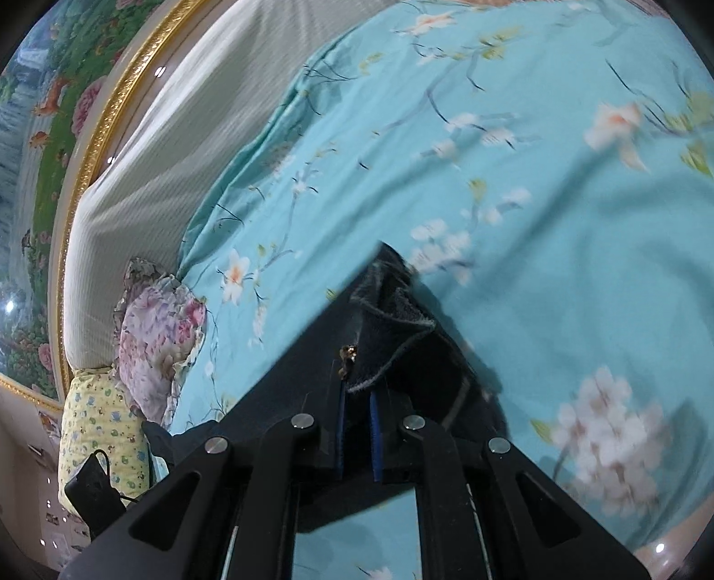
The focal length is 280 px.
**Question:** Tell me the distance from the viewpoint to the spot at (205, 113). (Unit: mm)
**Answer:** about 422 mm

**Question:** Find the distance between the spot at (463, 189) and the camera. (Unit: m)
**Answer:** about 0.181 m

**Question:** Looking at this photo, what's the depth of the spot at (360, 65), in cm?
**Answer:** about 38.0 cm

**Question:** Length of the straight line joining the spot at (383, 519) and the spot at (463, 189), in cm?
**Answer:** about 23.2 cm

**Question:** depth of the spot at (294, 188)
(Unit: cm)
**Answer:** about 36.0 cm

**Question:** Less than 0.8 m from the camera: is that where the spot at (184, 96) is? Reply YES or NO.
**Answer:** YES

